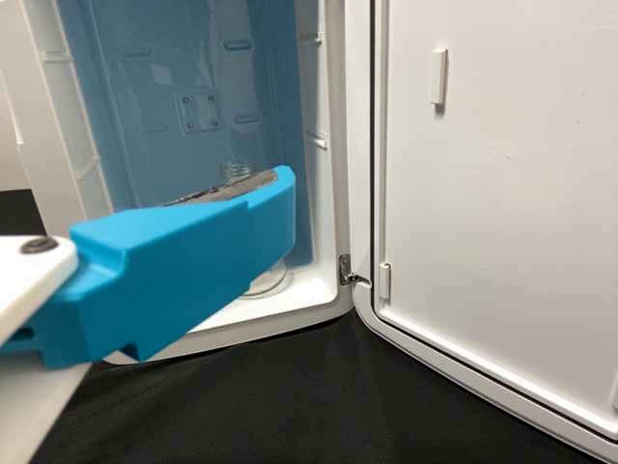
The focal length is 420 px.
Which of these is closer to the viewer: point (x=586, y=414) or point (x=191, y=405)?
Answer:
point (x=586, y=414)
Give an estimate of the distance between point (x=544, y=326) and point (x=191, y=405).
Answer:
0.280 m
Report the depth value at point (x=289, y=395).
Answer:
0.359 m
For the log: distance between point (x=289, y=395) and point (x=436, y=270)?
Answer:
0.163 m
